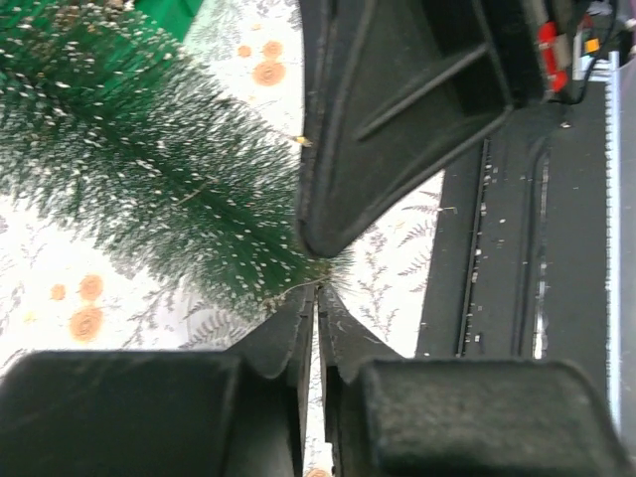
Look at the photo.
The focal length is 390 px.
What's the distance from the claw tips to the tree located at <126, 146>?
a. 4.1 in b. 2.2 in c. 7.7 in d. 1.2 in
a. 4.1 in
